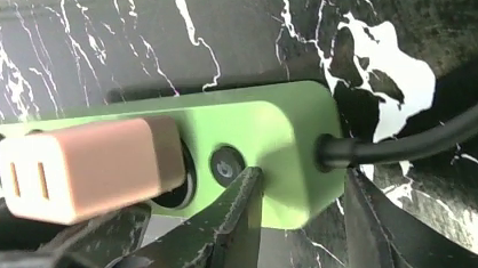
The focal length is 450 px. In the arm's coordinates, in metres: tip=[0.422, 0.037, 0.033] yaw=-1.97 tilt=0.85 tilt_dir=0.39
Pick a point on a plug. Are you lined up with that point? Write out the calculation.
Plug: at (70, 175)
Spot straight below the gripper: (302, 178)
Offset right in the picture ≈ -0.037 m
Offset up in the picture ≈ 0.010 m
Picture right, in the arm's axes = (cos(yaw), sin(yaw)) = (cos(-1.97), sin(-1.97)) = (-0.389, -0.921)
Picture up, in the arm's axes = (-sin(yaw), cos(yaw)) = (0.921, -0.389)
Move = offset right × picture right + offset up × picture up = -0.037 × (-0.389, -0.921) + 0.010 × (0.921, -0.389) = (0.024, 0.030) m
New position = tip + move = (0.422, 0.037) + (0.024, 0.030) = (0.446, 0.067) m
Length of the move = √(0.024² + 0.030²) = 0.038 m
Lined up (within 0.02 m)? 0.038 ≥ 0.02, so no
